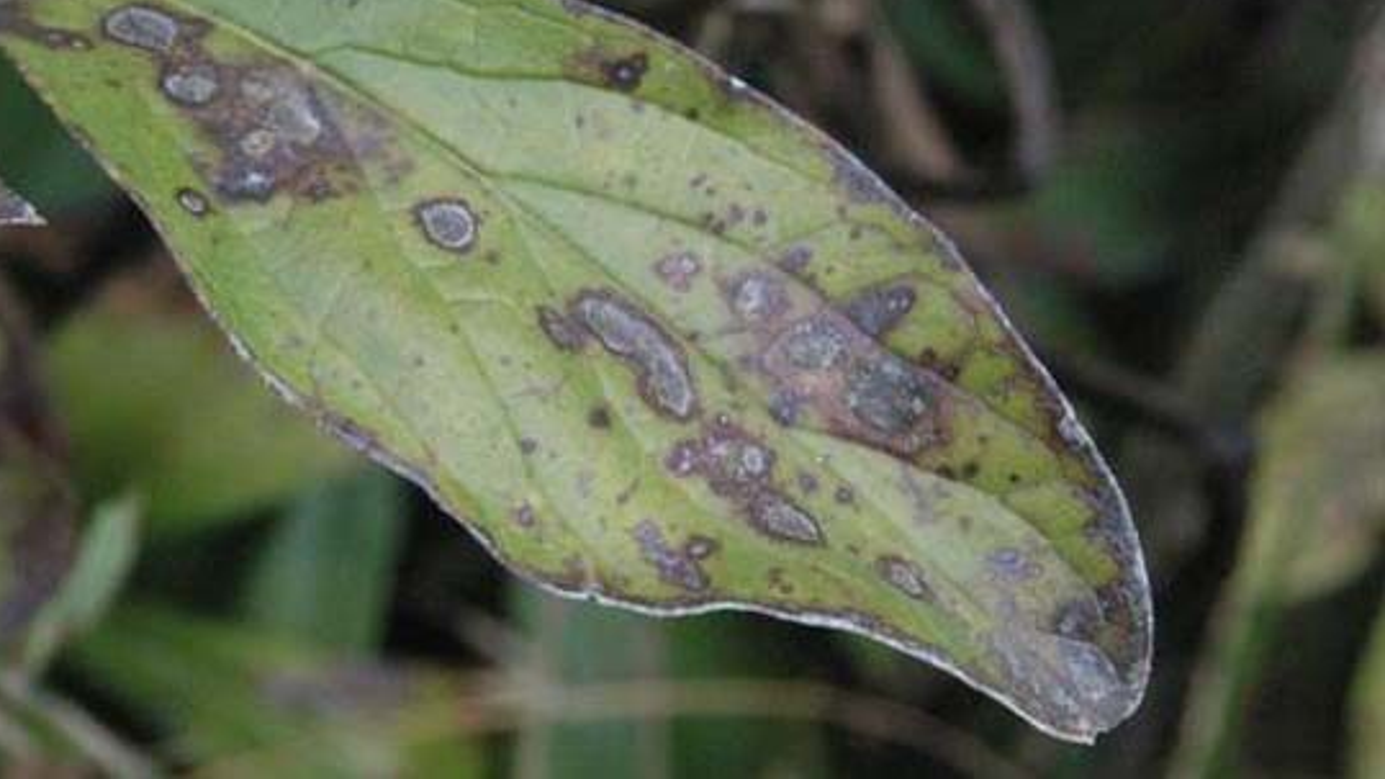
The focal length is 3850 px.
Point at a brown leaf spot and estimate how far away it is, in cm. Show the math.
Location: (633, 348)
Endpoints: (574, 296), (697, 407)
Size in the image = sqrt((697 - 574)**2 + (407 - 296)**2) = 166 px
Real size ~ 1.2 cm
Depth = focal length * real size / size in the image = 3850 * 1.2 / 166 = 27.8 cm
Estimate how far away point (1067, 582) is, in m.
0.278
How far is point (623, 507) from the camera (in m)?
0.277
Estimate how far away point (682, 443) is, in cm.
28.0
